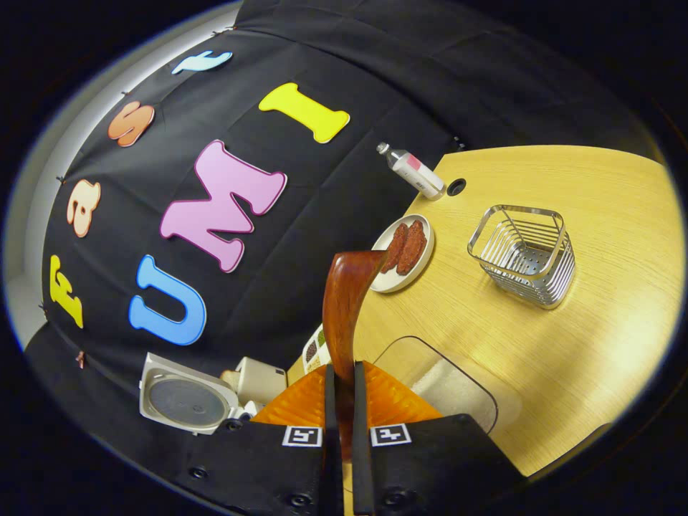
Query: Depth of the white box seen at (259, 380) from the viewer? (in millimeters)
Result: about 547 millimeters
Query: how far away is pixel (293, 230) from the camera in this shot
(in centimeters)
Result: about 66.1 centimeters
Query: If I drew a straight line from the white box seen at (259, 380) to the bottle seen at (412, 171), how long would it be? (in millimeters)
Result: about 727 millimeters
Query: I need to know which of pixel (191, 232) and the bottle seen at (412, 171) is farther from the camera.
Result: pixel (191, 232)
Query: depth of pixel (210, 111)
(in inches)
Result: about 19.8 inches
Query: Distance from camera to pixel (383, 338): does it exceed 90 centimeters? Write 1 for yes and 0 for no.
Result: 0
